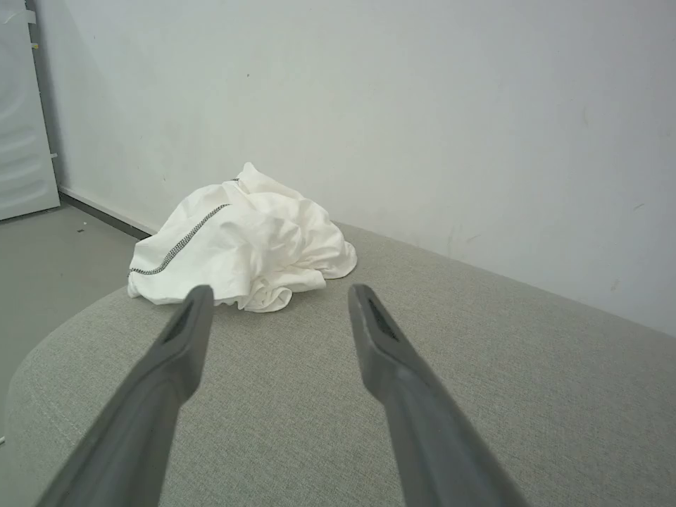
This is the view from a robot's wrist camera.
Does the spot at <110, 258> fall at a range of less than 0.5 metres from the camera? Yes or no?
no
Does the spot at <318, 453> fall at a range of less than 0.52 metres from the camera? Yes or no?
yes
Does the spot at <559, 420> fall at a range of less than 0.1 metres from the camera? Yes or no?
no
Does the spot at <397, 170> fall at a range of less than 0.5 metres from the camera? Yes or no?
no
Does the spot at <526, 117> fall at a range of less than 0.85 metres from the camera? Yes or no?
yes
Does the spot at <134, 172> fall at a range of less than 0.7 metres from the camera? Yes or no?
no
